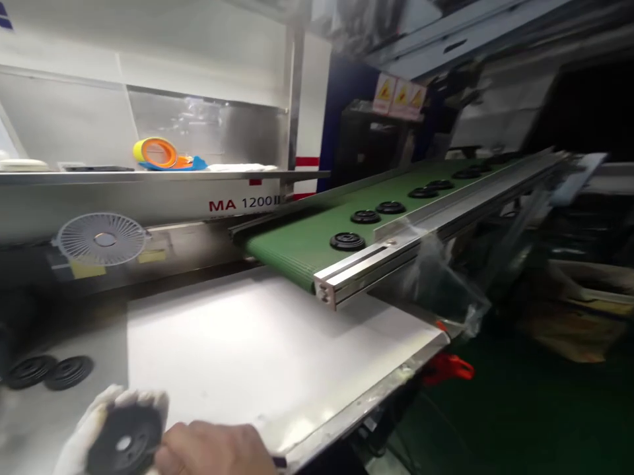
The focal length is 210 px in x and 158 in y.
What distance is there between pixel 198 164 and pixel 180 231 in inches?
10.04

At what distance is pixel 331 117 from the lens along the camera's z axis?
2.873 ft

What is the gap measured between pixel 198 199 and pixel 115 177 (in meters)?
0.25

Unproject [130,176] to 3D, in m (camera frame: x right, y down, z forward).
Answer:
(-0.450, -0.203, 0.400)

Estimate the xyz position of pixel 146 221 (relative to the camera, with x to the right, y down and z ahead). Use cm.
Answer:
(-51.9, -6.5, 52.4)

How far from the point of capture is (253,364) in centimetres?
34.8

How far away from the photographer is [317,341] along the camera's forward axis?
433 millimetres

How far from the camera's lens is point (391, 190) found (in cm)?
80.2

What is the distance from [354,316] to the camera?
516 millimetres

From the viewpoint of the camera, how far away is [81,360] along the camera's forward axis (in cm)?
25.8

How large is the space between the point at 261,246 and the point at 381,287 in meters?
0.39

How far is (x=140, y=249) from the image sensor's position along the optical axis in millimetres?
361

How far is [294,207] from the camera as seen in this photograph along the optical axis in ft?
2.28

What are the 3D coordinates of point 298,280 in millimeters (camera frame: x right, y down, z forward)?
(-34, 103, 386)

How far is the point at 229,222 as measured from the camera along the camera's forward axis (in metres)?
0.75

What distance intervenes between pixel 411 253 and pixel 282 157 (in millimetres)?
524

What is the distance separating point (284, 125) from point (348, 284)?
64.2 cm
